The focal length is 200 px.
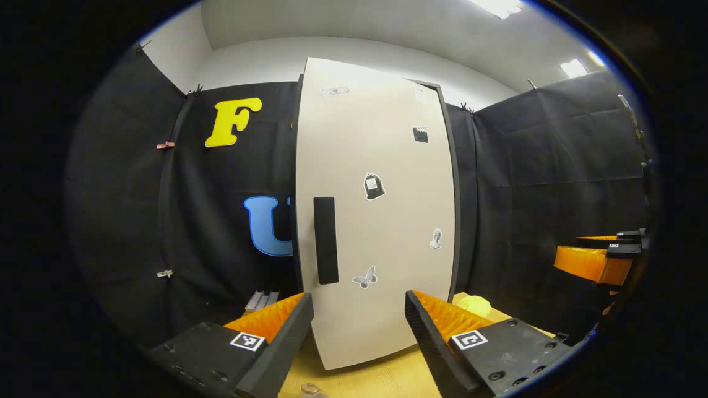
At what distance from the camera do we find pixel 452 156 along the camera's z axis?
43.1cm

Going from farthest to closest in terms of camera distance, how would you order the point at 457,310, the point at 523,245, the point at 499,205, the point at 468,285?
the point at 468,285, the point at 499,205, the point at 523,245, the point at 457,310

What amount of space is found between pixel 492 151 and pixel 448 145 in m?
0.85

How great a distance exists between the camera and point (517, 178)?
2.635ft

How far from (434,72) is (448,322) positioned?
5.279 ft

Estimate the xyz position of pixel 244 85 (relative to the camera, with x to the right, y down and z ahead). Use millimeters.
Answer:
(-616, -723, 814)

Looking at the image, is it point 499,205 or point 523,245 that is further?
point 499,205

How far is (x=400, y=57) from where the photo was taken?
1034mm

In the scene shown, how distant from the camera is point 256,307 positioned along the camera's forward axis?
457 mm

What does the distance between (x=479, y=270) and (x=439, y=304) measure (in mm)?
1240

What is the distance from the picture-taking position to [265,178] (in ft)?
2.69

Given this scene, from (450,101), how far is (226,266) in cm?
172.7

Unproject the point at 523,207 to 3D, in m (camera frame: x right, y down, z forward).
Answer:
(0.894, 0.050, 0.759)

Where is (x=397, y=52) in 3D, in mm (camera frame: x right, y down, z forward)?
(310, -1201, 1034)

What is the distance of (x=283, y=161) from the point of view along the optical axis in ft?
2.77

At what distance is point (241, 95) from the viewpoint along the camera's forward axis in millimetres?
809

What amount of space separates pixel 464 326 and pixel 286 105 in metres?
1.09

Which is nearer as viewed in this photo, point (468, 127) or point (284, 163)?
point (284, 163)

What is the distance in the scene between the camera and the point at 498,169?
0.94m

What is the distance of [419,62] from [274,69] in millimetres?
1012

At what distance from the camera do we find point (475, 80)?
3.668 feet

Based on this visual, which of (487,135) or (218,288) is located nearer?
(218,288)

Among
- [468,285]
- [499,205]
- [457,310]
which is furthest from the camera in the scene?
[468,285]
